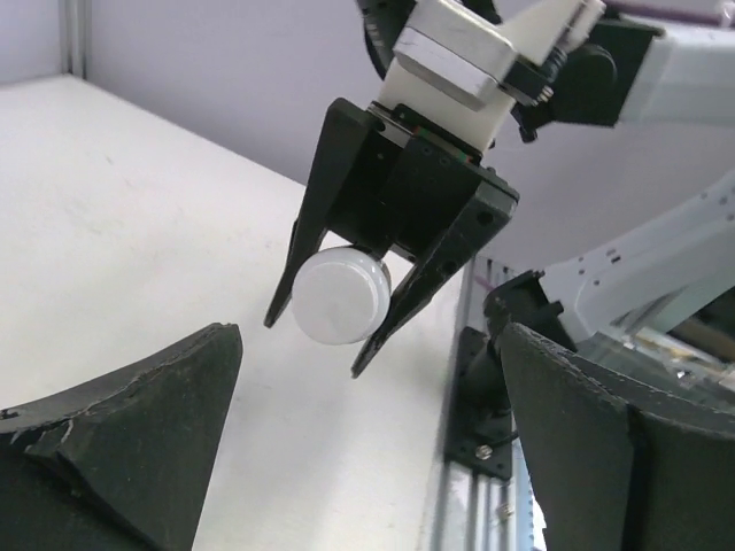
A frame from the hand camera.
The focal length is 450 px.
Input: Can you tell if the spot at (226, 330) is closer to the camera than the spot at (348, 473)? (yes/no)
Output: yes
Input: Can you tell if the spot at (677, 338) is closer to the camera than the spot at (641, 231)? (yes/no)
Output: no
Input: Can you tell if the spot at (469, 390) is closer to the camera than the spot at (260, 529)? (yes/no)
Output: no
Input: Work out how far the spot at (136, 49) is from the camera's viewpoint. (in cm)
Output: Roughly 71.3 centimeters.
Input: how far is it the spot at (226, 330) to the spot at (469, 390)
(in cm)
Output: I get 38.9 centimeters.
